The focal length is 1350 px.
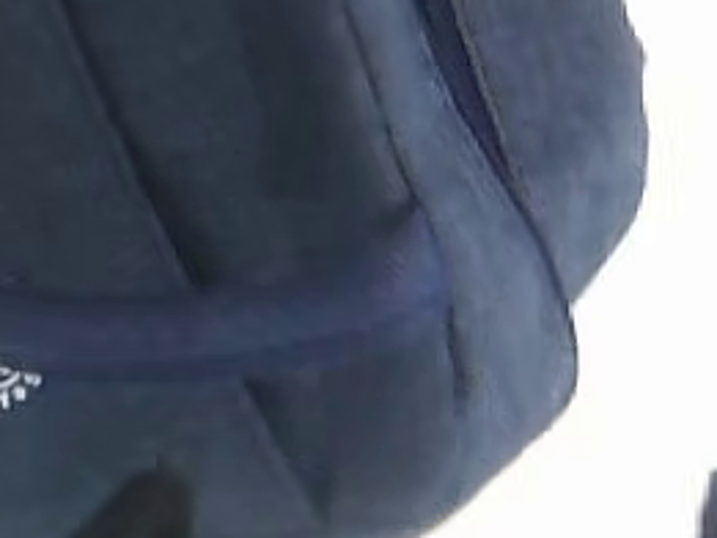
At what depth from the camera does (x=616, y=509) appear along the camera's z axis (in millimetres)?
659

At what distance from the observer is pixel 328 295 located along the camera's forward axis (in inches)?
8.58

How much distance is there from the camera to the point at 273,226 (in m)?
0.22

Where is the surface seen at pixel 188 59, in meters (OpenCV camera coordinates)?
(-0.026, -0.033, 0.209)

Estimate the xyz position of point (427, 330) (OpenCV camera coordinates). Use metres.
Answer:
(0.011, 0.010, 0.218)

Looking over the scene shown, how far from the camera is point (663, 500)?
0.71 m

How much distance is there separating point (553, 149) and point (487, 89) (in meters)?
0.03

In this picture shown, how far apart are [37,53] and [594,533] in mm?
475

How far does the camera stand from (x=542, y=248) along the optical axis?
0.26 metres

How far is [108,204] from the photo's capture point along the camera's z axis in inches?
8.91

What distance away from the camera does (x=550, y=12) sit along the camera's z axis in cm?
26.8

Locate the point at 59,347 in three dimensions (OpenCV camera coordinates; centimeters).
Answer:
(-5.2, 1.4, 24.1)

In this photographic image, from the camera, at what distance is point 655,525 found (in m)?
0.70

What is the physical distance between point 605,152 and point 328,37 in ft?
0.34

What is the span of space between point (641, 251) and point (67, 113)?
0.56m

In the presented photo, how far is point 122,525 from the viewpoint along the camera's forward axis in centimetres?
10.7
